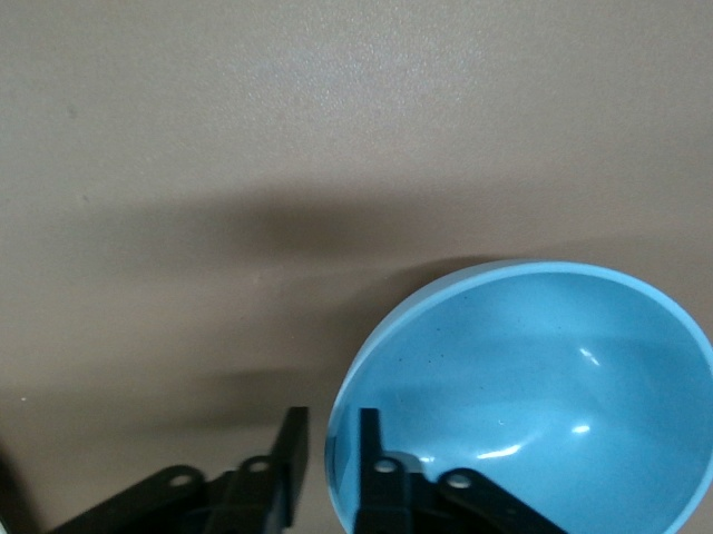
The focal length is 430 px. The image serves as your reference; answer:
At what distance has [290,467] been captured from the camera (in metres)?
0.127

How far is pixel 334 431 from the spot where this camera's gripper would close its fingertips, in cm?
3.0

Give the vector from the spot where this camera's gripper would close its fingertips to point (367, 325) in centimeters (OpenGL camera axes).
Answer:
(1.3, 3.9, -2.1)

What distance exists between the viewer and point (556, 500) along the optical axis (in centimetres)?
17.8

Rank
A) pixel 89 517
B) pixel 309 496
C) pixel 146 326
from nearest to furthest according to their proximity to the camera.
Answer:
pixel 89 517 → pixel 146 326 → pixel 309 496

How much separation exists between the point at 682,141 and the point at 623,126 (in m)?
0.025

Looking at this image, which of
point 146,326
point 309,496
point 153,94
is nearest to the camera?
point 153,94

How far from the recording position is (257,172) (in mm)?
167

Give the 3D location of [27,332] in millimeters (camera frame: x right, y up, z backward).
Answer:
(-142, -26, -182)

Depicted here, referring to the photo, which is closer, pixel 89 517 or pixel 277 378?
pixel 89 517

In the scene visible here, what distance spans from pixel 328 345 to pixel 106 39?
14.2 centimetres

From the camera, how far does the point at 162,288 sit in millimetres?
179

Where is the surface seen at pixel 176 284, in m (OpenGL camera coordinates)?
(-0.076, -0.005, -0.178)

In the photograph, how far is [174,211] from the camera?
170 millimetres

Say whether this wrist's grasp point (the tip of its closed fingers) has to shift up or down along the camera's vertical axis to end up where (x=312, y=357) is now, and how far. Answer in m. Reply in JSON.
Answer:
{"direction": "up", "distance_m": 0.025}

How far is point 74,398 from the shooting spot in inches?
7.54

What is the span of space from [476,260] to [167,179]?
127mm

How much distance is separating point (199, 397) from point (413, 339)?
99mm

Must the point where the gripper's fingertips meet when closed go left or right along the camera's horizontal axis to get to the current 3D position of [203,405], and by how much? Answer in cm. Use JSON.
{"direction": "left", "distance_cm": 6.0}

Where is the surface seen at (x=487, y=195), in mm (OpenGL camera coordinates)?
(51, 31, -172)

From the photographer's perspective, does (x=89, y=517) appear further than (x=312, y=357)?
No

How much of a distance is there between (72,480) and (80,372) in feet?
0.192

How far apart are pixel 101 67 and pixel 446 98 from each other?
127 mm

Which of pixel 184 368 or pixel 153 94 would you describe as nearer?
pixel 153 94

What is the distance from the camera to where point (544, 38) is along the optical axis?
0.157 meters

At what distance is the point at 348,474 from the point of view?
15.0 cm

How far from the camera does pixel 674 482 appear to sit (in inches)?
6.14
